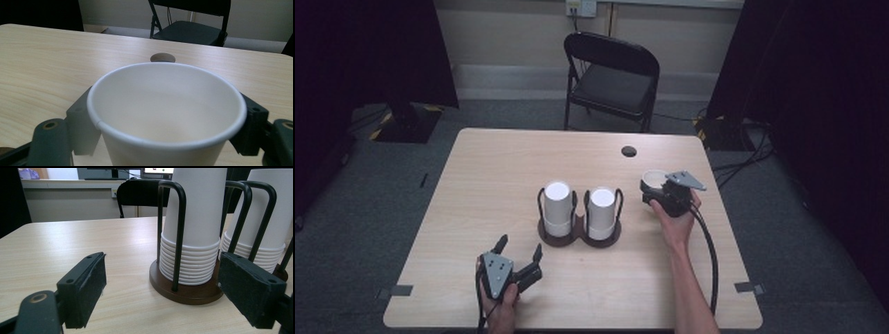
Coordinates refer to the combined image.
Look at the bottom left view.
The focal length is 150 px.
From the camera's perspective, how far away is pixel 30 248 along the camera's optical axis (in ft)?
1.000

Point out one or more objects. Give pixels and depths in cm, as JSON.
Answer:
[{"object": "stacks", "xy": [195, 220], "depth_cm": 15.8}]

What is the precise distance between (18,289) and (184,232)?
0.739ft

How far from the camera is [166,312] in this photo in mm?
167

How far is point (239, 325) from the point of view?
6.02 inches

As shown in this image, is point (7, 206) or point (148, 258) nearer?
point (148, 258)

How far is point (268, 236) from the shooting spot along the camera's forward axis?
0.598ft

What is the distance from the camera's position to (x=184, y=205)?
0.138 metres

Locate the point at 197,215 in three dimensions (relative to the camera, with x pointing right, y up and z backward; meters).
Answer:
(0.053, 0.036, -0.156)

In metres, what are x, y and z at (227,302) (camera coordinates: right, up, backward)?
(0.098, -0.062, -0.180)

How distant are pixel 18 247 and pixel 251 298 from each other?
39.7 cm

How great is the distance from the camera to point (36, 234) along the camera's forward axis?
375mm

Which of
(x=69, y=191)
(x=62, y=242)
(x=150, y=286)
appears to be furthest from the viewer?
(x=69, y=191)

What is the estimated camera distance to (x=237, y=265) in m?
0.080

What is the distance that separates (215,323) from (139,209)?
1522 millimetres

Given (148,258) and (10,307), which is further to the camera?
(148,258)

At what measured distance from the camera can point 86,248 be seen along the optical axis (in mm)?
307

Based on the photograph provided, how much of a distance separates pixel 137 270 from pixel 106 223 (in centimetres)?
28.1
